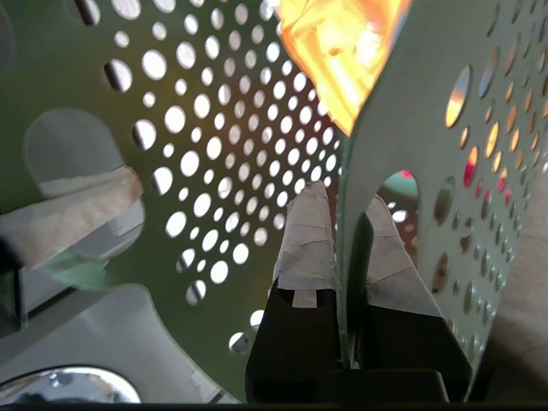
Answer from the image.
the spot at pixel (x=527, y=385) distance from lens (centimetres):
47.1
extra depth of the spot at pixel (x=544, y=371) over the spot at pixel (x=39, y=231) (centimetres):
23.9
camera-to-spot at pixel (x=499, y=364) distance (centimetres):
49.3
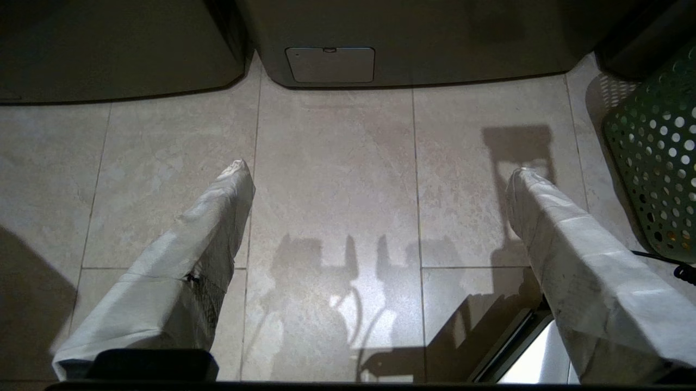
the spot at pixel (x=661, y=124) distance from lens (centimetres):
56.3
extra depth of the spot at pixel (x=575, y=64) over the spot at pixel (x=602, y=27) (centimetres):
10.6
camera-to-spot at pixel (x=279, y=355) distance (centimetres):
62.6
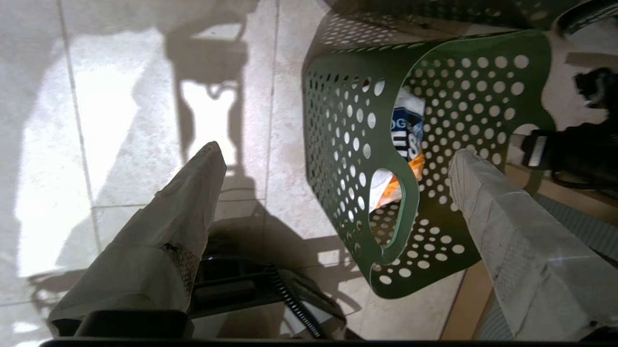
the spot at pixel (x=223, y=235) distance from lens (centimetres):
71.6
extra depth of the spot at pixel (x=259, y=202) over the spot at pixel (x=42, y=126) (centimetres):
20.5
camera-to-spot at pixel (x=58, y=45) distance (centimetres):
49.7
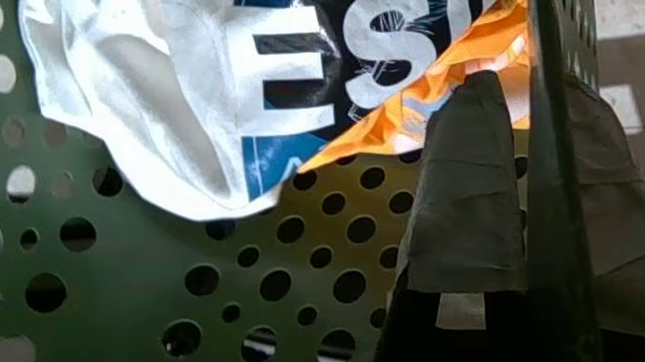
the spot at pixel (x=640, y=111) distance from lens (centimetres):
55.0
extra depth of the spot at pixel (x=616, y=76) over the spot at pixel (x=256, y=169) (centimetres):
24.4
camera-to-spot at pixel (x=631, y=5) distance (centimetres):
47.4
